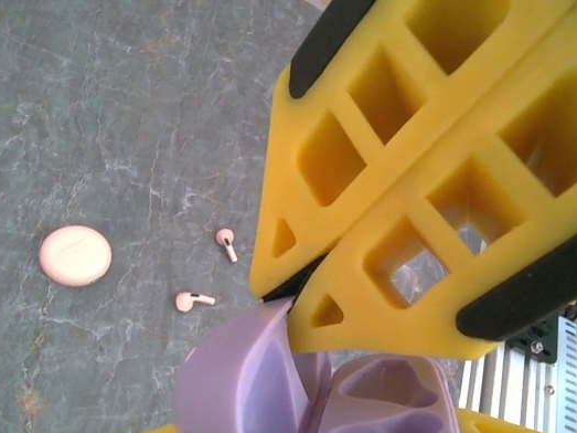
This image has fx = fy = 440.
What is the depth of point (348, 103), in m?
0.061
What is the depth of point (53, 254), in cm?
33.2
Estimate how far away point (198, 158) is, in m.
0.432
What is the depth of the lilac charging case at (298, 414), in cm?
6.3
